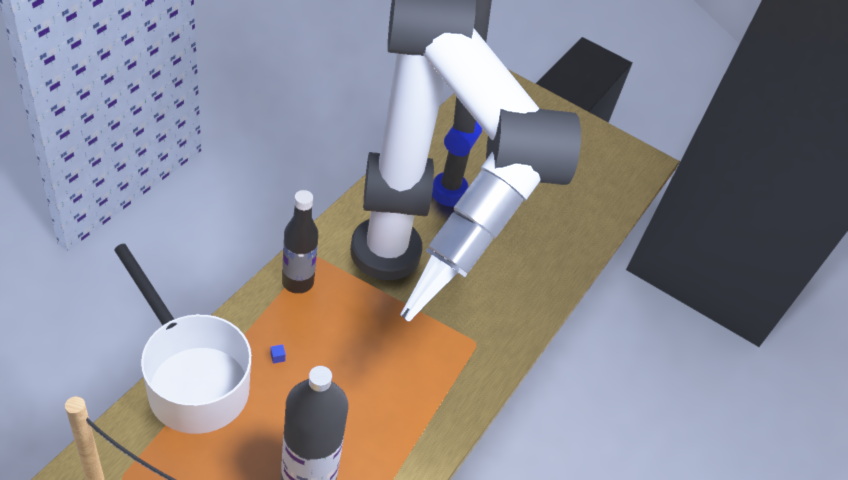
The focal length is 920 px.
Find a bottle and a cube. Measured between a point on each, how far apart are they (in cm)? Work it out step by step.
Bottle: pixel (300, 246), depth ~ 159.4 cm
Cube: pixel (278, 354), depth ~ 158.2 cm
Gap across the image ~ 18.8 cm
Depth gap = 159.4 - 158.2 = 1.2 cm
Straight-line distance = sqrt(gap across the image**2 + depth gap**2) = sqrt(18.8**2 + 1.2**2) = 18.8 cm
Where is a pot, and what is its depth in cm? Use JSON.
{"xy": [191, 364], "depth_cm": 156.5}
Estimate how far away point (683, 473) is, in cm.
258.5
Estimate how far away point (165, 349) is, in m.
1.54
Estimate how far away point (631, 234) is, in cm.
315.3
